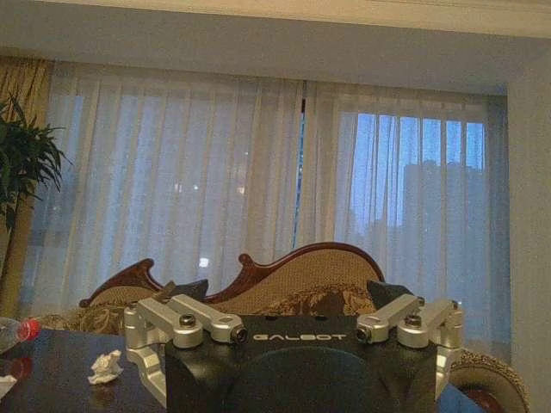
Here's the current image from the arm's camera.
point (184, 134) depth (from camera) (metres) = 2.680
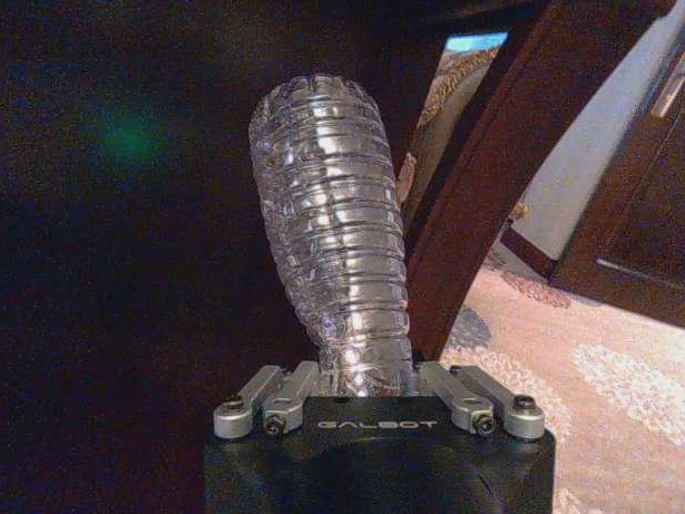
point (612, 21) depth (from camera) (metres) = 0.265
